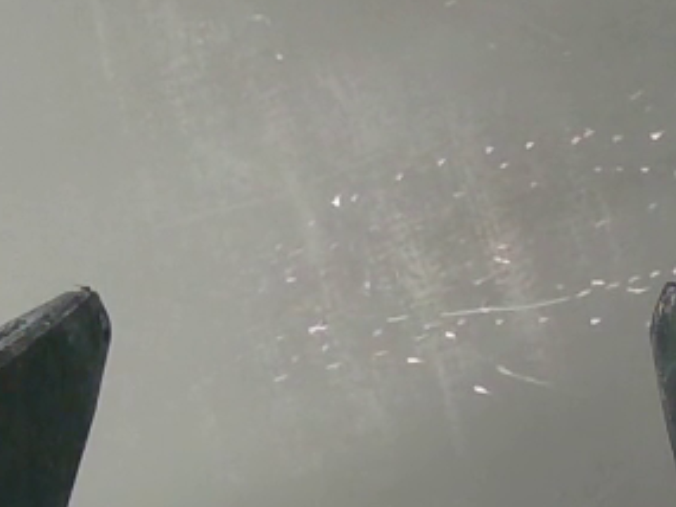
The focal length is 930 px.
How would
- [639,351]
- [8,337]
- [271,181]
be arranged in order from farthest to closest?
[271,181] > [639,351] > [8,337]

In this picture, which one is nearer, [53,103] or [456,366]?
[456,366]

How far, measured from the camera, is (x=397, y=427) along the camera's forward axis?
0.29 metres

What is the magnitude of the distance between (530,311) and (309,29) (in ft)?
0.39

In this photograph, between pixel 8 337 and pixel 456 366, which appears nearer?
pixel 8 337

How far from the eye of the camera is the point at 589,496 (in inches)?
10.63

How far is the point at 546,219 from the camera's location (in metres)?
0.28

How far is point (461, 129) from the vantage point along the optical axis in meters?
0.29

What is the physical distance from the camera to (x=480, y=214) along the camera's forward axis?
0.948 ft

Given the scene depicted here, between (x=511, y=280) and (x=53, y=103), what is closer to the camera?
(x=511, y=280)

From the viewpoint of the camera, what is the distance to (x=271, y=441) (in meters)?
0.30

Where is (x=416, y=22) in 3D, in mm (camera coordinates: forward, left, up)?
(303, -26, 77)

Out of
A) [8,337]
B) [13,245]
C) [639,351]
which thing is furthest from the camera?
[13,245]

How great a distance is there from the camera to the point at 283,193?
1.013ft

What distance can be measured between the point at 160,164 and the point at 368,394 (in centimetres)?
10.7

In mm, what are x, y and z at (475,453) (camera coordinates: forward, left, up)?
(281, -42, -60)

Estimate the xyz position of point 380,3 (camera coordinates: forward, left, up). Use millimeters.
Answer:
(307, -14, 84)

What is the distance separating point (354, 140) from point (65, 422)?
183 mm

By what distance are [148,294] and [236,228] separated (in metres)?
0.04

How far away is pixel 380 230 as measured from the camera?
29.8cm

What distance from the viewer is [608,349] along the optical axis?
0.896 ft

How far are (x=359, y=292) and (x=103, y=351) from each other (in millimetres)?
148
